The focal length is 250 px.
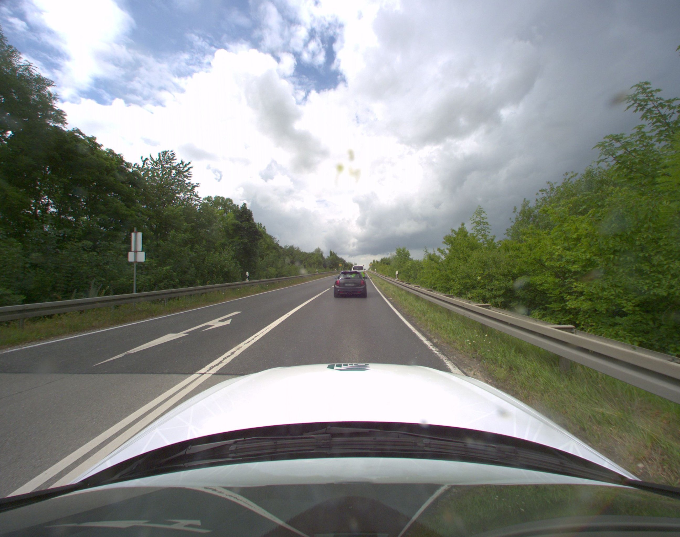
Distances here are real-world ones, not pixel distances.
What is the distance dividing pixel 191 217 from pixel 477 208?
73.4ft

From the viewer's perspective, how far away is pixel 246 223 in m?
20.7

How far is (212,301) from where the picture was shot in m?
11.8

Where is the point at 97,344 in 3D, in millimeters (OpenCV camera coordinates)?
(-5115, 1585, 5262)

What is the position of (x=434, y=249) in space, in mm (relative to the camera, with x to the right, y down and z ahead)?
(4356, -859, 12422)

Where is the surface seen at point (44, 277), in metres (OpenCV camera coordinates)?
(-10.19, 0.36, 8.65)

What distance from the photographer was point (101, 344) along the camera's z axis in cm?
532

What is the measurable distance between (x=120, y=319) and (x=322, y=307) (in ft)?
20.6

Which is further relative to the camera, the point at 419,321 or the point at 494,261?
the point at 494,261

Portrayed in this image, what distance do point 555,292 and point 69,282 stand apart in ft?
47.5

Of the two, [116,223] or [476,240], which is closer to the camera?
[476,240]

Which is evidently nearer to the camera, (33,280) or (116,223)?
(33,280)

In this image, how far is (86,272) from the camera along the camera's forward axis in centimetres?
884

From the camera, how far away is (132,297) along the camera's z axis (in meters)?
8.35

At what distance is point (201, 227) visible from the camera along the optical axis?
24.8 m

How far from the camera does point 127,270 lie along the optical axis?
10350 millimetres

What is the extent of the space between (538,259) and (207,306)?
1147 cm

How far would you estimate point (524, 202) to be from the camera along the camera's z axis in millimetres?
13058

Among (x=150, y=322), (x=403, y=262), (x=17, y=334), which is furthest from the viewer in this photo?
(x=403, y=262)

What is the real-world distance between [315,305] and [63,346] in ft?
22.9

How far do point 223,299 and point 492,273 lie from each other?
38.0 feet

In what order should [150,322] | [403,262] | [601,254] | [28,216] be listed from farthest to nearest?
1. [403,262]
2. [28,216]
3. [150,322]
4. [601,254]

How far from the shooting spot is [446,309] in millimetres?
6942
